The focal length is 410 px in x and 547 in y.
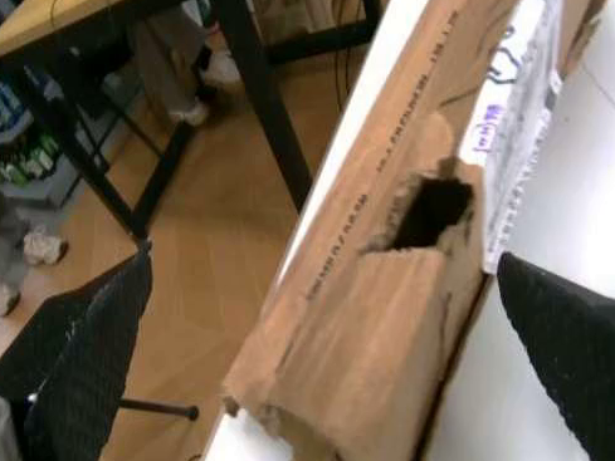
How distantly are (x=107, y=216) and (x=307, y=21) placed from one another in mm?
1158

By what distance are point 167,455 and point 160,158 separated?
1030mm

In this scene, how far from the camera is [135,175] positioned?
6.516 ft

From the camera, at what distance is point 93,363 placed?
8.5 centimetres

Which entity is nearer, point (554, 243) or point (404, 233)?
point (404, 233)

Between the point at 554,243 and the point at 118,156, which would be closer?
the point at 554,243

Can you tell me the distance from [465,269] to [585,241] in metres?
0.070

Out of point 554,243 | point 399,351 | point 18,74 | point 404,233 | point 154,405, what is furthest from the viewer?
point 18,74

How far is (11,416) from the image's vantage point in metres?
0.065

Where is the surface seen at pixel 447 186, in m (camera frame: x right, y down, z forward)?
(0.040, -0.009, 0.119)

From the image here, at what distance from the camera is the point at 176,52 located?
165.2 centimetres

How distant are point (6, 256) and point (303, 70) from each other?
5.846 ft

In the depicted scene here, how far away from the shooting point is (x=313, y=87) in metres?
1.749

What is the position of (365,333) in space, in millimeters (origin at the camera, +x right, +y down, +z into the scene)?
(14, 19, 101)

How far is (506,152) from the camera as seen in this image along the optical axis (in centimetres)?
13.2

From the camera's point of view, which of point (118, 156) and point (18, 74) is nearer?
point (18, 74)

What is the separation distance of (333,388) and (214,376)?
46.00 inches

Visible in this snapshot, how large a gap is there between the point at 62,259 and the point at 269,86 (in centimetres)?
151.7

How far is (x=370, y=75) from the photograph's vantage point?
0.916ft

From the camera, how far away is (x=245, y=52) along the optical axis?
86.4cm

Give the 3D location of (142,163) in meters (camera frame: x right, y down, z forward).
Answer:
(-0.824, -0.251, 2.014)

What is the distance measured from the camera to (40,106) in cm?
135.0

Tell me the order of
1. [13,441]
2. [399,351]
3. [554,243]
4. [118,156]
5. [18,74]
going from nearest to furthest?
[13,441], [399,351], [554,243], [18,74], [118,156]
